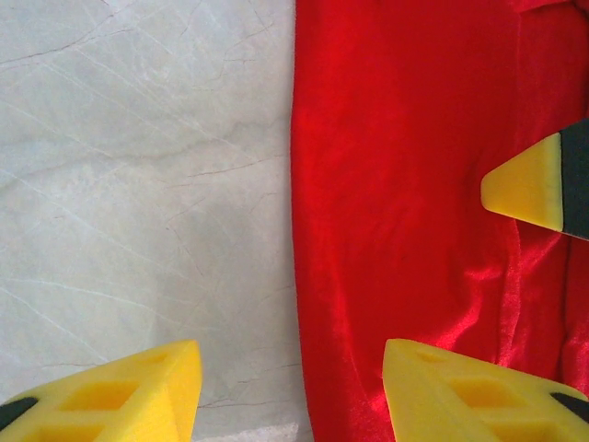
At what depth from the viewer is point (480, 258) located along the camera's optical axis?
16.8 centimetres

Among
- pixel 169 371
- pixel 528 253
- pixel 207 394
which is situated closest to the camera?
pixel 169 371

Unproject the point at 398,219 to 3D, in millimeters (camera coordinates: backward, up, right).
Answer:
(-163, 1, 50)

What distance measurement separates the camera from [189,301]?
150mm

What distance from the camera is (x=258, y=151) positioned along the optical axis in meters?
0.158

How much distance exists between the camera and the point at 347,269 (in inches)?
6.21

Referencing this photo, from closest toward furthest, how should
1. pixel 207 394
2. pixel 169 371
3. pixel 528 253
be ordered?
1. pixel 169 371
2. pixel 207 394
3. pixel 528 253

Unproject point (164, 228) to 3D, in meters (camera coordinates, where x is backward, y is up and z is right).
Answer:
(-0.149, -0.003, -0.052)

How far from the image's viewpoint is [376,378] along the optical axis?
15.6cm

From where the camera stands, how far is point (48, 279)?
14.0 cm

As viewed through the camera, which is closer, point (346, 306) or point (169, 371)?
point (169, 371)

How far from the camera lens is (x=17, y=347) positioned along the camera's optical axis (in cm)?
13.8

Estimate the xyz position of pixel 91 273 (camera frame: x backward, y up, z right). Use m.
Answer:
(-0.144, -0.021, -0.079)

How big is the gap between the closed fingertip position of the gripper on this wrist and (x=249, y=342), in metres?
0.066

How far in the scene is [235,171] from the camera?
0.510 feet

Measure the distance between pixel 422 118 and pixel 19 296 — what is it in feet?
0.608

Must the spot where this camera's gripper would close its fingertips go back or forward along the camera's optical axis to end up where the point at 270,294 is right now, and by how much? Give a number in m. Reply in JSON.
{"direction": "forward", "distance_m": 0.064}

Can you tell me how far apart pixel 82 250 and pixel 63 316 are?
0.027m

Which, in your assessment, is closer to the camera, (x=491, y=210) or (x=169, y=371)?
(x=169, y=371)

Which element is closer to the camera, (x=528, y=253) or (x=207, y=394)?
(x=207, y=394)

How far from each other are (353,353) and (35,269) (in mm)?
133

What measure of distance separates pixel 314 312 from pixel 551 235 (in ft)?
0.415

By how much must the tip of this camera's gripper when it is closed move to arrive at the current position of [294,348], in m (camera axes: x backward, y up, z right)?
(-0.066, -0.020, 0.002)

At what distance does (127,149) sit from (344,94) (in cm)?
9.6

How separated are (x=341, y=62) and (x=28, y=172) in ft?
0.450

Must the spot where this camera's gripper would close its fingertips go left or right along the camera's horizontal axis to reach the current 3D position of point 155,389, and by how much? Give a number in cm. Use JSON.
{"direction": "left", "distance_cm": 2.5}

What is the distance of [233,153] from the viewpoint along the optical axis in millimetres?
156
